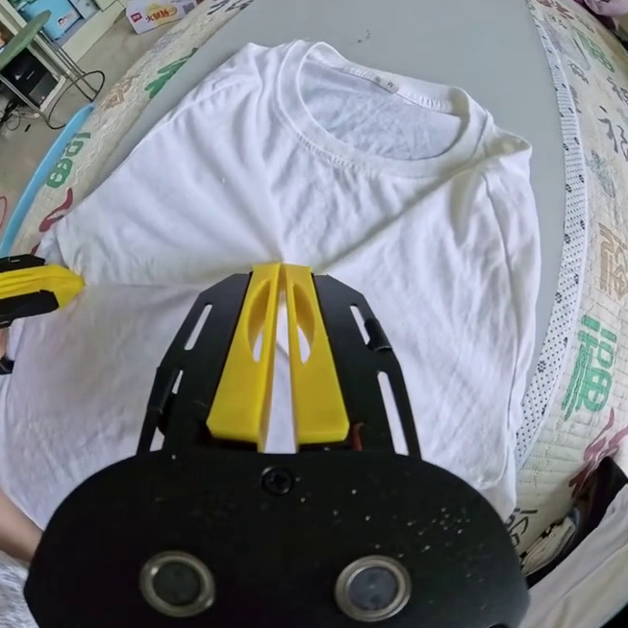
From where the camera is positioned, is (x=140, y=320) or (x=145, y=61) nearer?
(x=140, y=320)

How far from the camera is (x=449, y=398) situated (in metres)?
0.19

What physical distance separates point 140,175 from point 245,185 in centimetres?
11.5

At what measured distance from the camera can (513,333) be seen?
189 mm

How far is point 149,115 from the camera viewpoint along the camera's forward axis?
0.695ft

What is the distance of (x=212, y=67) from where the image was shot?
21.4 centimetres

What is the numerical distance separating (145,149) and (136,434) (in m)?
0.27

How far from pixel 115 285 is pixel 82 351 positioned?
75 millimetres

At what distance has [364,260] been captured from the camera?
198 mm

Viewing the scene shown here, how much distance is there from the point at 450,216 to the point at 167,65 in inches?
16.48

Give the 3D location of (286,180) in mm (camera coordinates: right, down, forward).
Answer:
(-21, -110, 205)

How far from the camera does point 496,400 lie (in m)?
0.19

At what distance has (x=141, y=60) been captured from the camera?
255 mm

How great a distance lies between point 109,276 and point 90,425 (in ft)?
0.46

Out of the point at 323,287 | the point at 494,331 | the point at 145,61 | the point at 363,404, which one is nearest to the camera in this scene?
the point at 363,404

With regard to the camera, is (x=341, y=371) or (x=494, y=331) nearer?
(x=341, y=371)

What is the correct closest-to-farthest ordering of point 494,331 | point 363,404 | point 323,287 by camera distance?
point 363,404 → point 323,287 → point 494,331

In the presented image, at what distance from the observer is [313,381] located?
74 millimetres

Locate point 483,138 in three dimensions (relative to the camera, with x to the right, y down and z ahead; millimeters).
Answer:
(173, -159, 201)

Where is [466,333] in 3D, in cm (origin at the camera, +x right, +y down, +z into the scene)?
(11.8, 1.8, 19.4)

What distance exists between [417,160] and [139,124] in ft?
0.98

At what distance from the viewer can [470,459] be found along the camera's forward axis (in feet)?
0.62

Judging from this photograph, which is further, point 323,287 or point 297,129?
point 297,129
